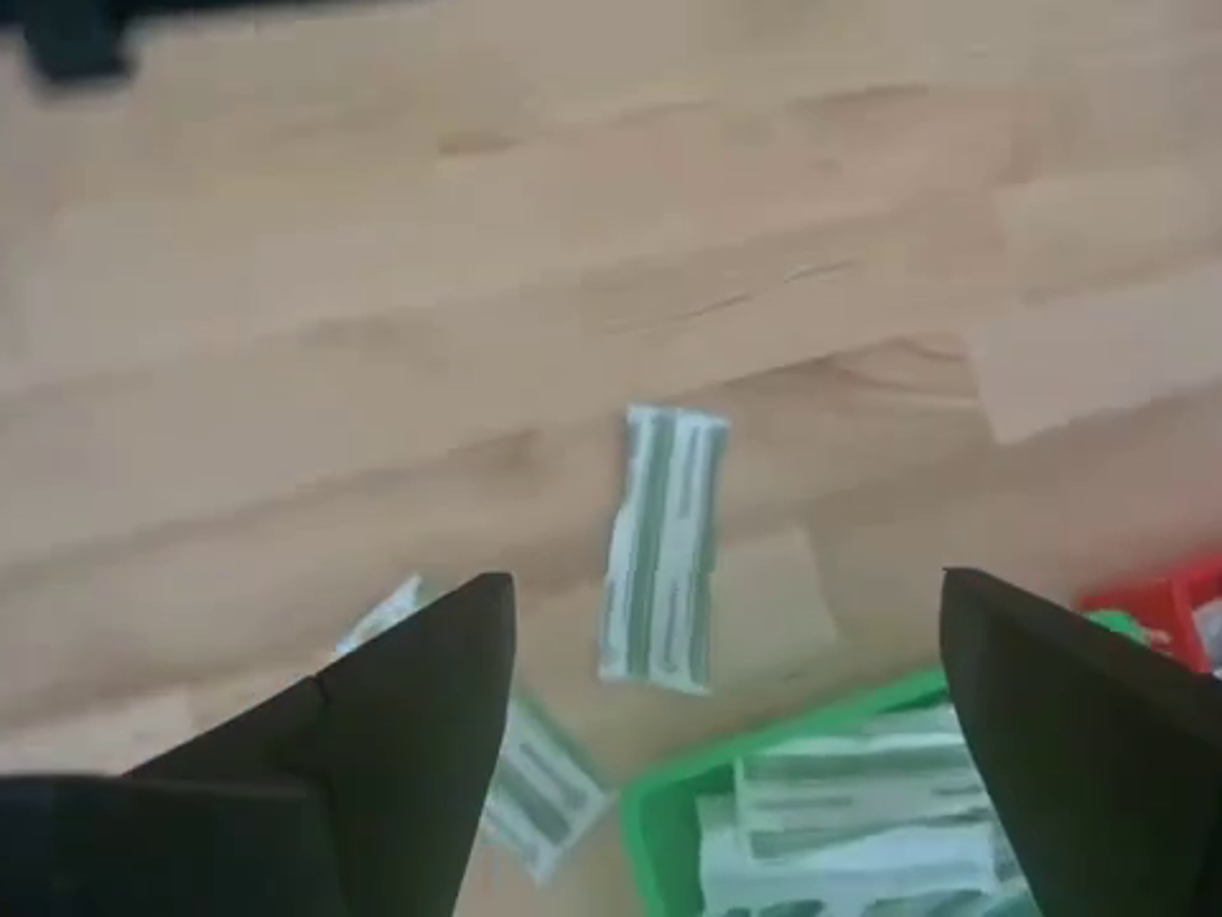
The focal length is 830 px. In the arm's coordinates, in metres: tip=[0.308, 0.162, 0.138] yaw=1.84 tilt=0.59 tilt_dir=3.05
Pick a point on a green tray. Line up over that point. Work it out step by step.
Green tray: pixel (828, 818)
Spot straight below the gripper: (582, 612)
Error right in the picture ≈ 0.069 m
Error up in the picture ≈ -0.058 m
Picture right, in the arm's axes = (cos(yaw), sin(yaw)) = (cos(1.84), sin(1.84)) = (-0.266, 0.964)
Picture up, in the arm's axes = (-sin(yaw), cos(yaw)) = (-0.964, -0.266)
Move = error right × picture right + error up × picture up = 0.069 × (-0.266, 0.964) + (-0.058) × (-0.964, -0.266) = (0.038, 0.082) m
Target = tip + move = (0.308, 0.162) + (0.038, 0.082) = (0.346, 0.244) m
Distance to move = √(0.038² + 0.082²) = 0.090 m
Lined up already (within 0.02 m)? 0.090 ≥ 0.02, so no
